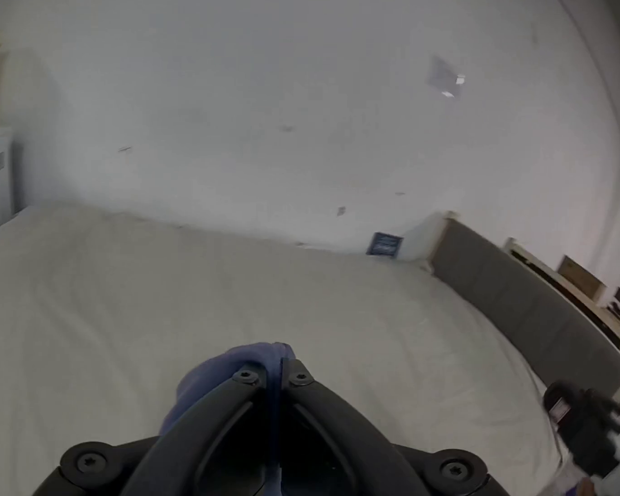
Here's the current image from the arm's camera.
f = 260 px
The distance between the lens and pixel (463, 135) is 114 centimetres.
The distance from the camera to pixel (234, 283) is 72 centimetres.
The actual distance between pixel (183, 139) and pixel (150, 114) is close to 18 centimetres.
For pixel (383, 269) versus pixel (150, 114), the deeper object is pixel (383, 269).
From where the picture was taken, pixel (78, 172) is about 78 centimetres away.
